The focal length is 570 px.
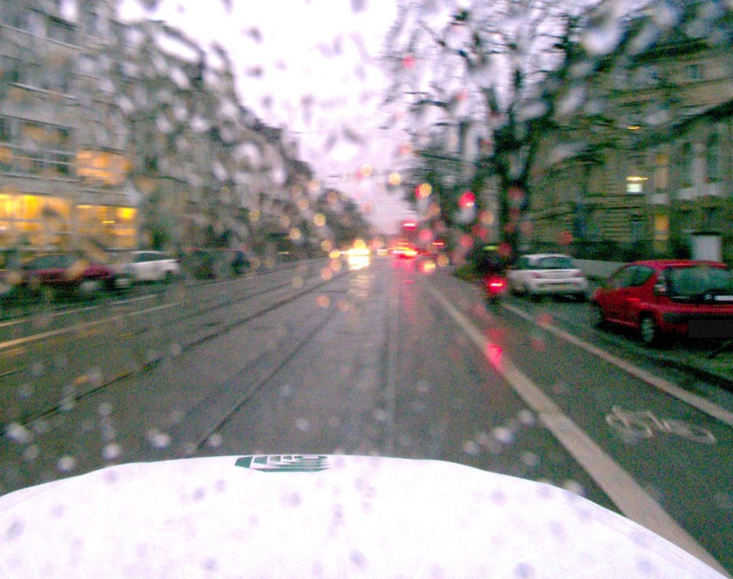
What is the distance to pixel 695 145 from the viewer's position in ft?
104

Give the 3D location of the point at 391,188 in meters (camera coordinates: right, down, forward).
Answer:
(2.56, -12.53, 71.35)

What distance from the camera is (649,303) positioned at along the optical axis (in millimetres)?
10554

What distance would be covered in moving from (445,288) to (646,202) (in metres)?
19.7

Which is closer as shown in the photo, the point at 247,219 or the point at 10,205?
the point at 10,205

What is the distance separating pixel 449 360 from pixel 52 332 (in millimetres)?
6666

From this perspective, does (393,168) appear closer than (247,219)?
No

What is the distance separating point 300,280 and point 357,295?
8.32 m

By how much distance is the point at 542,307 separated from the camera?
55.0 feet

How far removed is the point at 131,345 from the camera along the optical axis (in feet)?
27.2

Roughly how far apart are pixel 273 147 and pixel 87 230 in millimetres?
46602

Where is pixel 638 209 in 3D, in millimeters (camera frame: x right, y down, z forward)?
(19602, -6050, 45828)

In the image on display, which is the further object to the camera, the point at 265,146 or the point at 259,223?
the point at 265,146

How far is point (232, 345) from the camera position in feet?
27.9

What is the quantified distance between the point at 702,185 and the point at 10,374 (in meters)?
32.7

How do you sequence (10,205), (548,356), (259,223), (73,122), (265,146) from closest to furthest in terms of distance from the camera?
(548,356) < (10,205) < (73,122) < (259,223) < (265,146)

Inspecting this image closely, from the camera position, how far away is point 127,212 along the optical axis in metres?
32.2

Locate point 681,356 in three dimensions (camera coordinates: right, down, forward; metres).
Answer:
(4.38, 0.90, 9.11)

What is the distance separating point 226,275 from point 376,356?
71.9 feet

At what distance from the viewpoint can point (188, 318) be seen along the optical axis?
11.4m

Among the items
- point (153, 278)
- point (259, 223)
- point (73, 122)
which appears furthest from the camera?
point (259, 223)

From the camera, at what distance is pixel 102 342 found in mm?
8406

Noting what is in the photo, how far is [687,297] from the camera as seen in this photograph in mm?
10310
